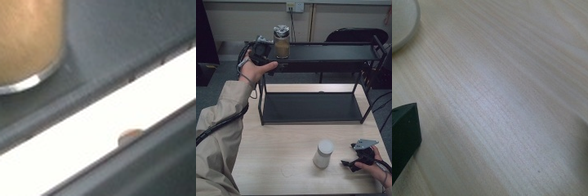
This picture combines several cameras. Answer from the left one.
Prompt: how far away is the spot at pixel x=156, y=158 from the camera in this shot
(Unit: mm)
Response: 486

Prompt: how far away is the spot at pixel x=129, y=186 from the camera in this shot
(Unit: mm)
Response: 456

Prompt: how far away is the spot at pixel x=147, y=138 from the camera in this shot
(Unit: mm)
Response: 507

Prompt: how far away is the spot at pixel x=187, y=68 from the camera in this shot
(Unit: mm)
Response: 630

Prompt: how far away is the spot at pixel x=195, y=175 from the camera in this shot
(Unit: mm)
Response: 473

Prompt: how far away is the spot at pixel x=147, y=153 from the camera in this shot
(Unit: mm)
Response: 491

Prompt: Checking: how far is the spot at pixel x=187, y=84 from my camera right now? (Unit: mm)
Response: 603

